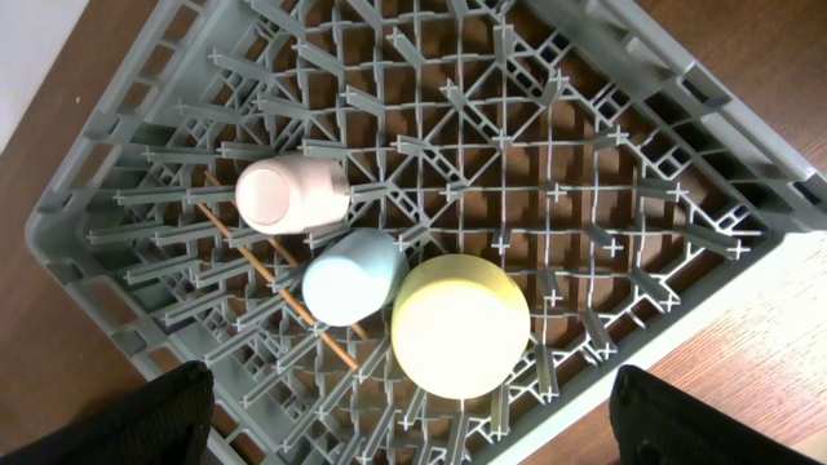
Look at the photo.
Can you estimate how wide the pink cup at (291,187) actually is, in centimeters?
I'd estimate 6.2 centimeters.
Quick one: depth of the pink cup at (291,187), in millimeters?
It's about 317 millimeters away.
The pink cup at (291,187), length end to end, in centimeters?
Approximately 9.3 centimeters.
